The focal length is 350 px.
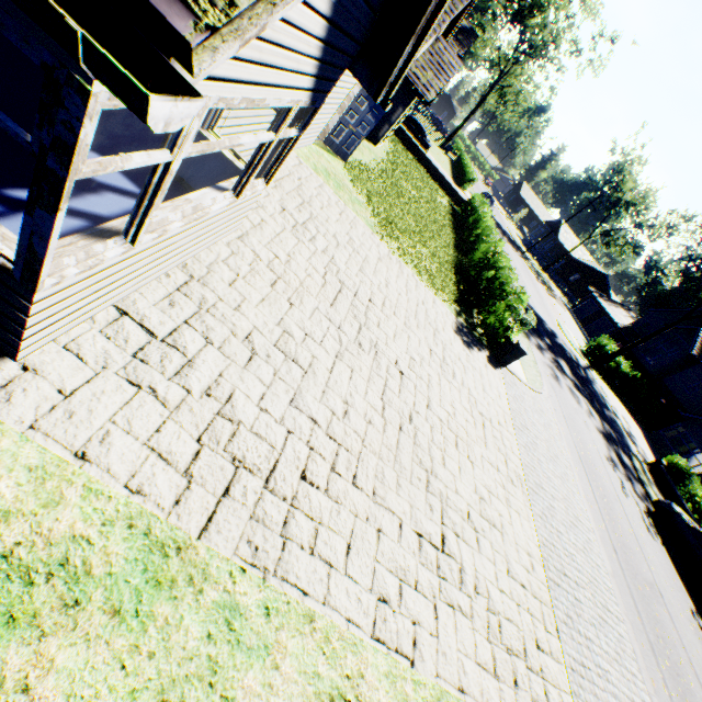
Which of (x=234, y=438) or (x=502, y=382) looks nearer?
(x=234, y=438)

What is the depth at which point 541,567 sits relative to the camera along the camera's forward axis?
7105mm

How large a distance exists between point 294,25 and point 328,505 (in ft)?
15.9

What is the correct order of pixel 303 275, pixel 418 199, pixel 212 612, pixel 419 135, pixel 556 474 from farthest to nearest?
pixel 419 135 → pixel 418 199 → pixel 556 474 → pixel 303 275 → pixel 212 612

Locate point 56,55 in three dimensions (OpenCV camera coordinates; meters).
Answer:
(-1.37, -1.38, 1.63)

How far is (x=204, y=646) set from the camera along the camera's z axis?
289 cm

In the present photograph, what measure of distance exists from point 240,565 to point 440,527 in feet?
11.4

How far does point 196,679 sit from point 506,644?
4687 millimetres

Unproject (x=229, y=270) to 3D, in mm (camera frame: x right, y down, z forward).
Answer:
(-1942, -1292, 5625)

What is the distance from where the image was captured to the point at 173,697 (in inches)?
103

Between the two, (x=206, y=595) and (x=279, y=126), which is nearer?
(x=206, y=595)

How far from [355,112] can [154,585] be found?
13954 mm

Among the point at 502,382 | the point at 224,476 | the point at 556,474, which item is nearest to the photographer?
the point at 224,476

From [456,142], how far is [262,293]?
8345 cm

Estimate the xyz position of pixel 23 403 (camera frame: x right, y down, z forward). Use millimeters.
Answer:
(-2755, 438, 2953)

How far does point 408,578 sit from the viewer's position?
4.68 meters

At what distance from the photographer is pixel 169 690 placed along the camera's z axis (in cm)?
262

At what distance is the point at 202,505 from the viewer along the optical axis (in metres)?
3.46

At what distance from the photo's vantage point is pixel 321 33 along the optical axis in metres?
3.31

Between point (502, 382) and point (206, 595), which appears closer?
point (206, 595)

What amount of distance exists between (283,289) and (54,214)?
4268 mm

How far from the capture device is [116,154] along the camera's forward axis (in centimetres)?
532

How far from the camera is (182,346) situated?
429 centimetres
